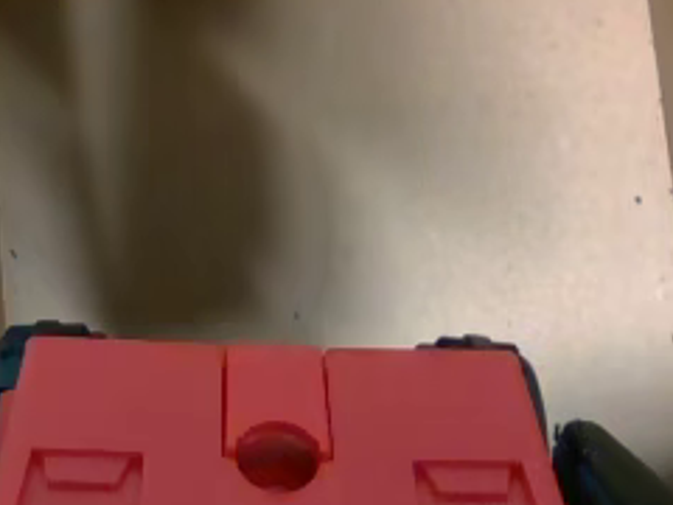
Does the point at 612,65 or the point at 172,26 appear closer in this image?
the point at 172,26

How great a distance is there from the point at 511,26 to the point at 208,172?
9.1 centimetres

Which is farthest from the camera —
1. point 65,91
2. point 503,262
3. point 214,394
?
point 503,262

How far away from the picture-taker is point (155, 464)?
7.6 cm

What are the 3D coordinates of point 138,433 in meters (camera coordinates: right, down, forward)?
(-0.017, 0.015, 0.078)

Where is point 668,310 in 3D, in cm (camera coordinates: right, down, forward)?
(8.7, 1.4, 25.5)

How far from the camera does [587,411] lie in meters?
0.250

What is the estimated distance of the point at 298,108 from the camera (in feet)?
0.767

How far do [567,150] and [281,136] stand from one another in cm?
7.7

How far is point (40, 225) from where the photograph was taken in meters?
0.222

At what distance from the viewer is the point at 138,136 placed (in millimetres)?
226

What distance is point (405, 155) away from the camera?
0.240m

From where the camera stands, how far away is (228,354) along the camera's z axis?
8.4cm

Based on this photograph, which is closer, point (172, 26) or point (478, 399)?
point (478, 399)

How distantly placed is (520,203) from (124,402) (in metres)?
0.181

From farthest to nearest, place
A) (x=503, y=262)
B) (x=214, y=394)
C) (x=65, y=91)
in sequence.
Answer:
(x=503, y=262), (x=65, y=91), (x=214, y=394)

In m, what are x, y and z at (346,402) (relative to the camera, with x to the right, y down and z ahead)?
(0.001, 0.013, 0.082)

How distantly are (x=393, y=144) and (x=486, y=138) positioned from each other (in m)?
0.025

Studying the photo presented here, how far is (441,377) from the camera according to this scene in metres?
0.086

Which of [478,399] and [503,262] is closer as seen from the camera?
[478,399]

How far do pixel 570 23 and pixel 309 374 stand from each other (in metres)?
0.192

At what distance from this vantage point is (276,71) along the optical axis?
0.764 ft

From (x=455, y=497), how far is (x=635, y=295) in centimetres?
18.7
